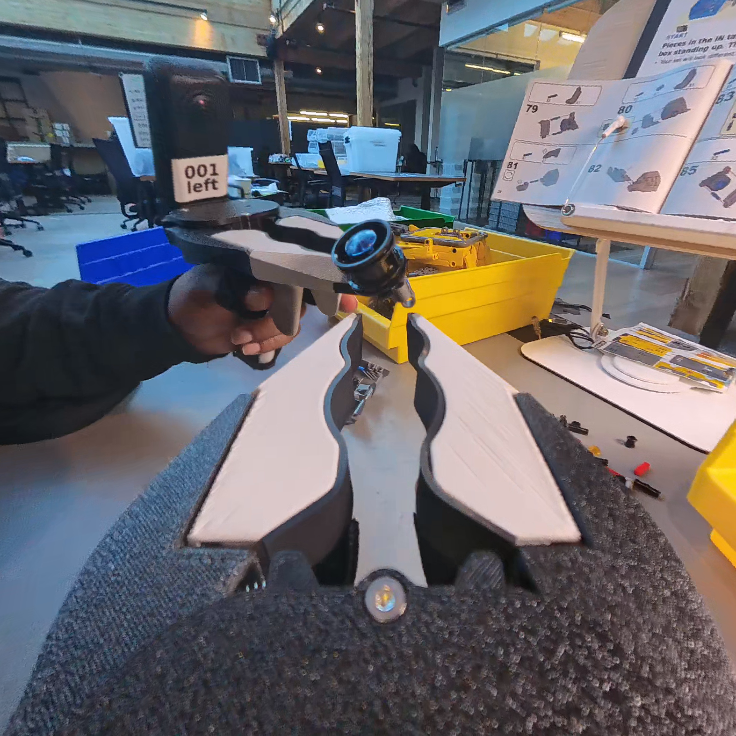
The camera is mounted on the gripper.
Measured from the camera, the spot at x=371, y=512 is 25.0 centimeters away.
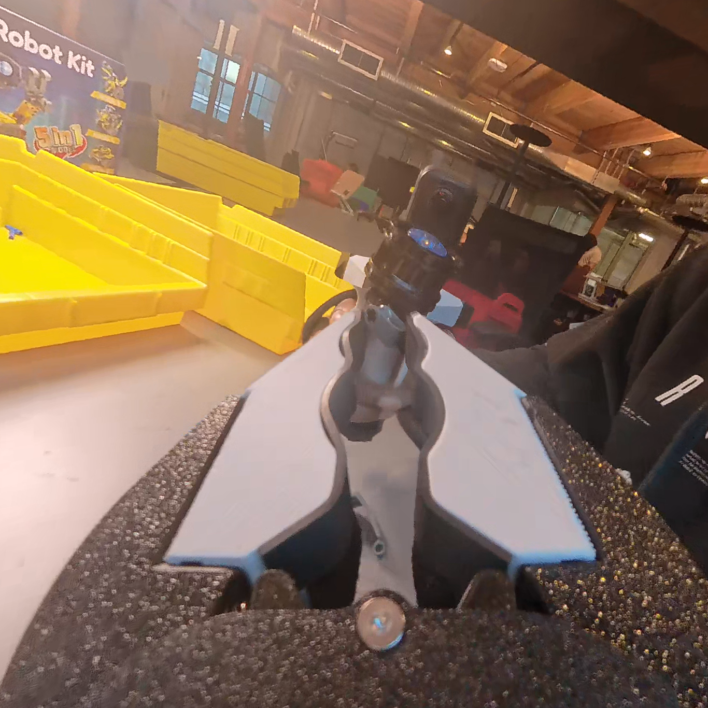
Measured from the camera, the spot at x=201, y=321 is 49.3 centimeters away.
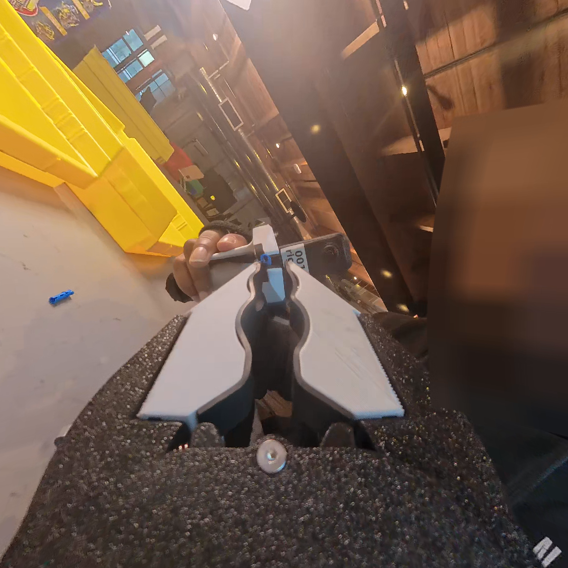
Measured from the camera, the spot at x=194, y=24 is 442.7 centimeters away.
